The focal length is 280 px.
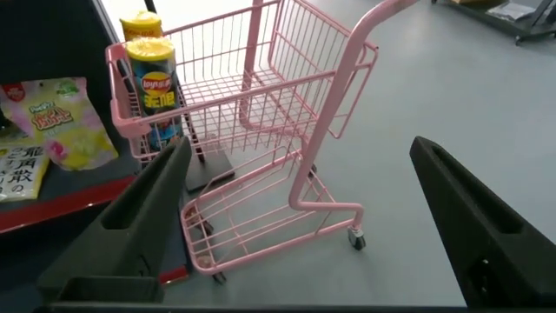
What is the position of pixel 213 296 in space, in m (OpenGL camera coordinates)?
(-0.209, -0.464, -0.944)

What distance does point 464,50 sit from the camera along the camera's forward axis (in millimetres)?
2081

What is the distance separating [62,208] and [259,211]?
66.2cm

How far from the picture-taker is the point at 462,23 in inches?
92.40

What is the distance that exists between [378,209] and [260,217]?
19.40 inches

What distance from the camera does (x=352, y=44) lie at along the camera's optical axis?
466 mm

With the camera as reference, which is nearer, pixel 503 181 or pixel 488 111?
pixel 503 181

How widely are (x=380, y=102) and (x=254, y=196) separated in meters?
0.976

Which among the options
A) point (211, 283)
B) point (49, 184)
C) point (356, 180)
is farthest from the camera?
point (356, 180)

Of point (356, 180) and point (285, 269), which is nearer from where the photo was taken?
point (285, 269)

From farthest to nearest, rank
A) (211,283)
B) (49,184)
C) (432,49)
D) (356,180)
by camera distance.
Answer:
(432,49), (356,180), (211,283), (49,184)

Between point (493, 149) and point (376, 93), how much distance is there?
0.670m

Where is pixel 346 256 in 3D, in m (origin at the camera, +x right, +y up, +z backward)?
(0.254, -0.365, -1.041)

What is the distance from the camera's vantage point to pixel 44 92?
570mm

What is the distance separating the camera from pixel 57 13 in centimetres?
62.8

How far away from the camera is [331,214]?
1.142 meters

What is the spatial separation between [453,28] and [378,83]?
112.9cm

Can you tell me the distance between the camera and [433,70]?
1892 millimetres

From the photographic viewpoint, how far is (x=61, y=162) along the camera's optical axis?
0.639 meters

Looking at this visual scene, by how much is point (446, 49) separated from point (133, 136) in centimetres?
235.3

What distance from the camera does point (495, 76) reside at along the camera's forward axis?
185.2 centimetres

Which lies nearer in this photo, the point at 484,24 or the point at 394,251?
the point at 394,251

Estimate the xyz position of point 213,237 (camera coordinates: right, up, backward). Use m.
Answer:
(-0.226, -0.290, -1.022)
